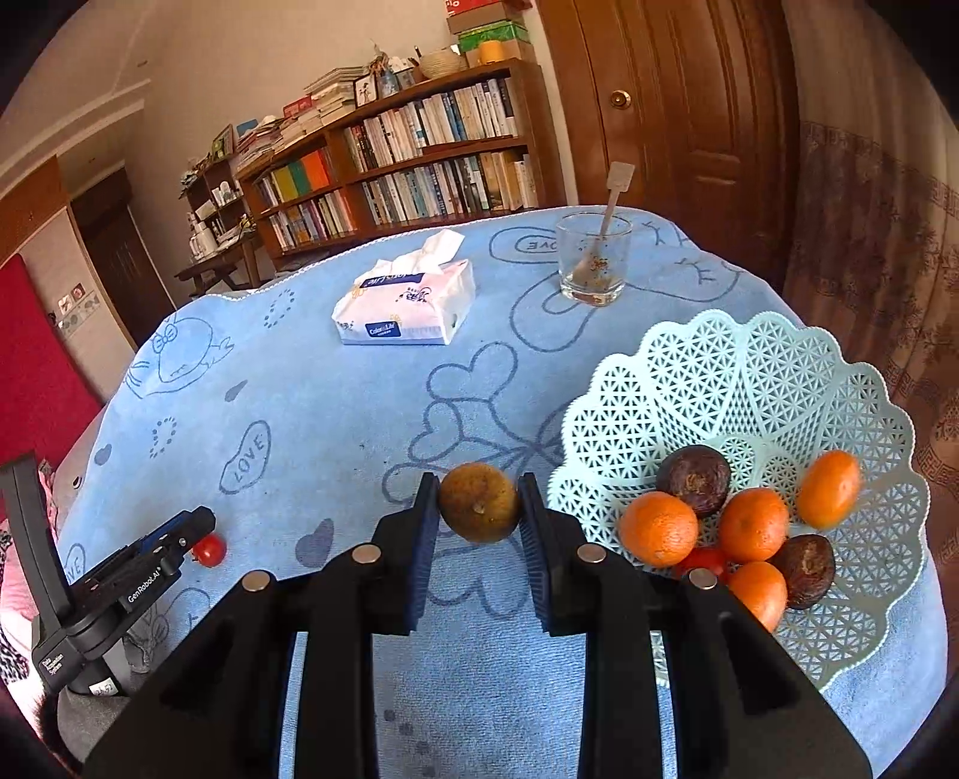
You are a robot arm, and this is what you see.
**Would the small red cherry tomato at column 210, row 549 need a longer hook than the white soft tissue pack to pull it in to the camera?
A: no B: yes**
A: no

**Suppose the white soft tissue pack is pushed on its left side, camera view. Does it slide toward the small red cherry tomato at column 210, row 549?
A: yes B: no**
B: no

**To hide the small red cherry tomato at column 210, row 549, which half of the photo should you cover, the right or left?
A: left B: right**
A: left

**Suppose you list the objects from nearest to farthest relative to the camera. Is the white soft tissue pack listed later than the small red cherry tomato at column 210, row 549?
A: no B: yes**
B: yes

